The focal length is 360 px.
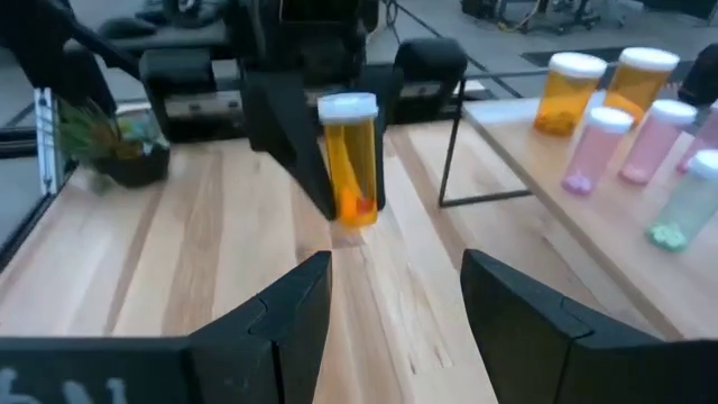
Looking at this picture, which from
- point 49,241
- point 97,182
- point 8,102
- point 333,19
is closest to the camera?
point 333,19

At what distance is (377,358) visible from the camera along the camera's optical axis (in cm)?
32.9

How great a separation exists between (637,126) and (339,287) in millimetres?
349

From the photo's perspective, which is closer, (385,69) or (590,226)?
(385,69)

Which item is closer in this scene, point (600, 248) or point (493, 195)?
point (600, 248)

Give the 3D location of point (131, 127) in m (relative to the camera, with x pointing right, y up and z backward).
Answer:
(-0.302, 0.099, -0.468)

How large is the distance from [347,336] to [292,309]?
11.64 inches

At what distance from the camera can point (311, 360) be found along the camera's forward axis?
0.266 feet

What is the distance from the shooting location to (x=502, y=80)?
312.2cm

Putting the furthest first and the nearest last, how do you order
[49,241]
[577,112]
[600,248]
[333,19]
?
1. [49,241]
2. [577,112]
3. [600,248]
4. [333,19]

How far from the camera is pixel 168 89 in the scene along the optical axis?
0.591 ft

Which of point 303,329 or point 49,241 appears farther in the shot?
point 49,241

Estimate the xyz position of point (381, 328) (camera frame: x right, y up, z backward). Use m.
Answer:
(0.017, -0.120, -0.353)

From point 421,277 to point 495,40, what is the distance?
4.163 meters

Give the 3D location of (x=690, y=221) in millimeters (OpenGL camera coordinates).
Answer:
(203, -11, -224)

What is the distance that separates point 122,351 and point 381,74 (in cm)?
19.4

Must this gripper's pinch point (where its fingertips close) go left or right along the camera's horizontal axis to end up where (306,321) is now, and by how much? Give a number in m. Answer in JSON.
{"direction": "left", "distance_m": 0.023}

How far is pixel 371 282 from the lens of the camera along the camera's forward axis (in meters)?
0.395

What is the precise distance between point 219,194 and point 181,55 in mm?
356

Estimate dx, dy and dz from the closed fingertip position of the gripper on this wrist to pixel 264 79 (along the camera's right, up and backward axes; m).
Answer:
(-0.062, 0.083, -0.077)

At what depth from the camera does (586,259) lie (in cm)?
42.4

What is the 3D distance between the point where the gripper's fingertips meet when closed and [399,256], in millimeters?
320

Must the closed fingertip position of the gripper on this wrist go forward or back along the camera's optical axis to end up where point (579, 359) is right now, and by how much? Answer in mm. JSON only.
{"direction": "back", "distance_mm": 53}

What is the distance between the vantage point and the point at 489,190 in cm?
52.5

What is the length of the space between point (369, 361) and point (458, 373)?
0.079m

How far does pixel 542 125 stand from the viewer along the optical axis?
1.166 ft

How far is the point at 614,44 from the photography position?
150.05 inches
